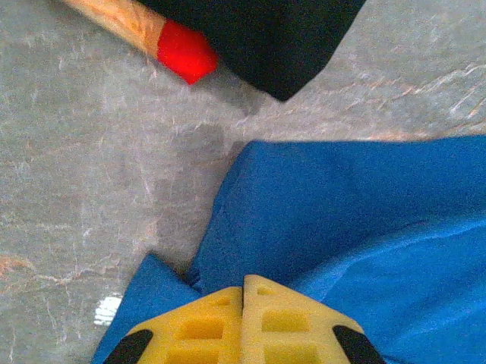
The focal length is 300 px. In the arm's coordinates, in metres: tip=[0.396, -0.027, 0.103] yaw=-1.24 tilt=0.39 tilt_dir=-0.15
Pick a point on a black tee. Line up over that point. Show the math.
Black tee: at (266, 38)
Where the gripper would land: (218, 228)
Gap right in the picture ≈ 0.015 m
Gap up in the picture ≈ 0.086 m
Picture right, in the arm's axes = (cos(yaw), sin(yaw)) = (cos(-1.24), sin(-1.24)) = (0.325, -0.946)
Picture up, in the arm's axes = (-sin(yaw), cos(yaw)) = (0.946, 0.325)
Move = gap right × picture right + gap up × picture up = 0.015 × (0.325, -0.946) + 0.086 × (0.946, 0.325) = (0.086, 0.014) m
Goal = tip + move = (0.396, -0.027) + (0.086, 0.014) = (0.482, -0.013) m
Length of the move = √(0.086² + 0.014²) = 0.087 m
Lined up before moving (within 0.02 m)? 0.087 ≥ 0.02, so no
